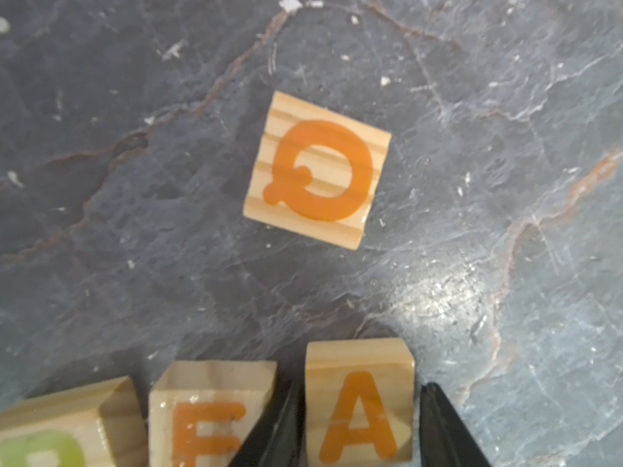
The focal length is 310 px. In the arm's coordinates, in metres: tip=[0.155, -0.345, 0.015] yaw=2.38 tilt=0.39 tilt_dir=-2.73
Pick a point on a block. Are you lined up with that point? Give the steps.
Block: pixel (359, 413)
Where the gripper would land: (358, 401)
Offset right in the picture ≈ -0.001 m
Offset up in the picture ≈ 0.003 m
Picture right, in the arm's axes = (cos(yaw), sin(yaw)) = (cos(2.38), sin(2.38)) = (-0.724, 0.690)
Picture up, in the arm's axes = (-sin(yaw), cos(yaw)) = (-0.690, -0.724)
Move = offset right · picture right + offset up · picture up = -0.001 · (-0.724, 0.690) + 0.003 · (-0.690, -0.724) = (-0.001, -0.003) m
Goal = tip + move = (0.155, -0.345) + (-0.001, -0.003) = (0.154, -0.348) m
Length of the move = √((-0.001)² + (-0.003)²) = 0.003 m
Lined up (within 0.02 m)? 0.003 < 0.02, so yes
